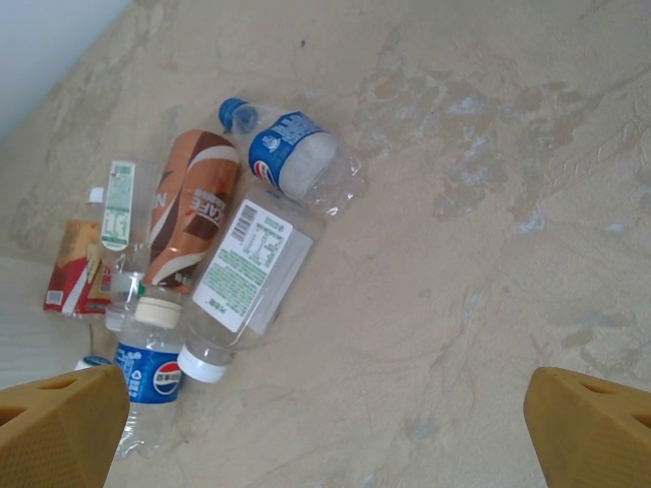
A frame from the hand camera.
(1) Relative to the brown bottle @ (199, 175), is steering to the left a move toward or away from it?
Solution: toward
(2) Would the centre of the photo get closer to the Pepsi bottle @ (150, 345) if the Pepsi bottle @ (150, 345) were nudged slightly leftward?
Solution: no
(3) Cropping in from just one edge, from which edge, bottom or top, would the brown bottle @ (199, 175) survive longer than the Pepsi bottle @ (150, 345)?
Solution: bottom
